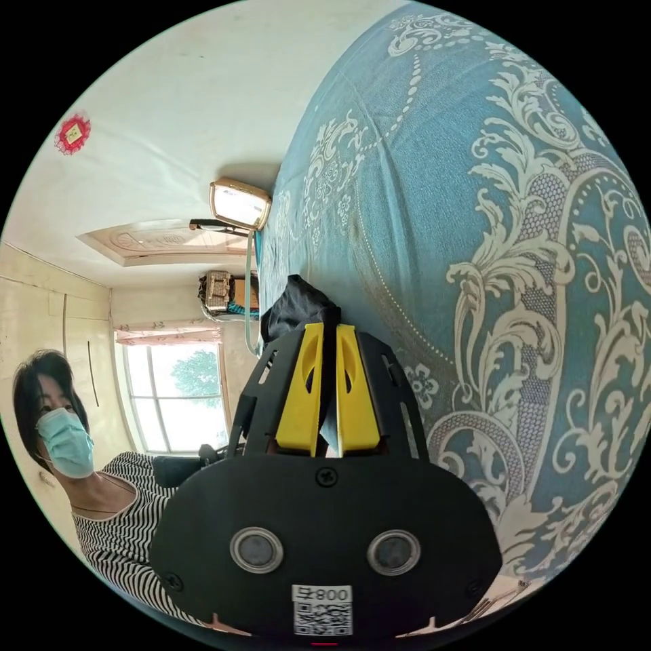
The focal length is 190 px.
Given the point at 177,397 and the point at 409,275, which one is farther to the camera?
the point at 177,397

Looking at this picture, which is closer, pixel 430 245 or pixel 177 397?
pixel 430 245

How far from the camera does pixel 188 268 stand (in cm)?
216.1

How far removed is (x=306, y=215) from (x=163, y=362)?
402.0cm

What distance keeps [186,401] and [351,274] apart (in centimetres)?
428.1

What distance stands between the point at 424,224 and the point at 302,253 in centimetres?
36.4

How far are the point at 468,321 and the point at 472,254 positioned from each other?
5.0cm

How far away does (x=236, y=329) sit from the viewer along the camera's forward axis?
3.243 metres

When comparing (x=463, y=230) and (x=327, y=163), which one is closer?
(x=463, y=230)

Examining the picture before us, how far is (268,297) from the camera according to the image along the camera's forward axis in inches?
37.88

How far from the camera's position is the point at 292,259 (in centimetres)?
55.4

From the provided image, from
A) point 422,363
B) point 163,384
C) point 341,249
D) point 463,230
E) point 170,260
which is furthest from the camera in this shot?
point 163,384

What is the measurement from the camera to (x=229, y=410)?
329.6 centimetres

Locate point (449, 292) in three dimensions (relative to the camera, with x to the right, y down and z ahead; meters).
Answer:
(0.100, -0.030, 0.132)

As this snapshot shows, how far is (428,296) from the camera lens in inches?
5.93

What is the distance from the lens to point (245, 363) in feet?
11.071

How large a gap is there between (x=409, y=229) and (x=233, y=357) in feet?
11.940

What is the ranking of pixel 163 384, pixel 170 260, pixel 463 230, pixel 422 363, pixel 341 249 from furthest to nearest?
pixel 163 384, pixel 170 260, pixel 341 249, pixel 422 363, pixel 463 230

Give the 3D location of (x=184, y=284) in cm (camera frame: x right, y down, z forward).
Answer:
(-249.1, -80.1, 279.1)

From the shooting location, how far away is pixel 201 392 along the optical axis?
10.535ft

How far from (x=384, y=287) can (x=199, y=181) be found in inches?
48.76

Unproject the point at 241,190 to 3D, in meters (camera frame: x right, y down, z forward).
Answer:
(-0.460, -0.768, 0.826)

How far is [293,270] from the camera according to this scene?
0.536 meters
